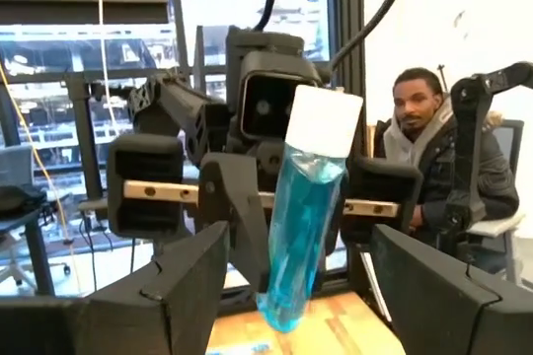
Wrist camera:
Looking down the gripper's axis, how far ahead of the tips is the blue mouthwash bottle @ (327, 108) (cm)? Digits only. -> 0.5
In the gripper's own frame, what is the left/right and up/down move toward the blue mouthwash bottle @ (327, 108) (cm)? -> right by 0.8, up by 4.2
